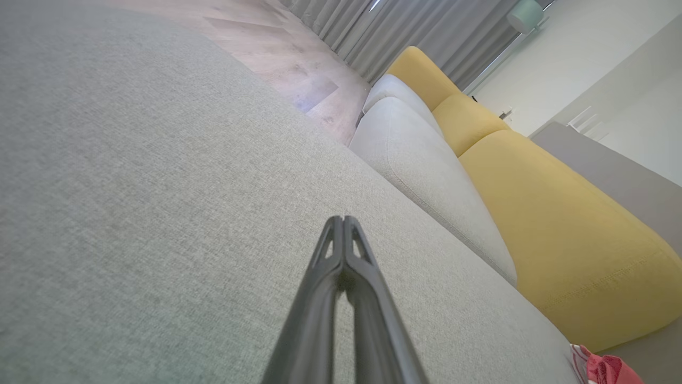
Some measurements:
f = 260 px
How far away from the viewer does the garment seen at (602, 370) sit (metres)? 0.375
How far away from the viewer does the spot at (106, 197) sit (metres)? 0.131
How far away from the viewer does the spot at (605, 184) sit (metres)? 1.075
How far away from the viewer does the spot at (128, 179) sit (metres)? 0.144
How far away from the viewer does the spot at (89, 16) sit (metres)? 0.224
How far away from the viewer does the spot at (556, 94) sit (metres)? 1.710
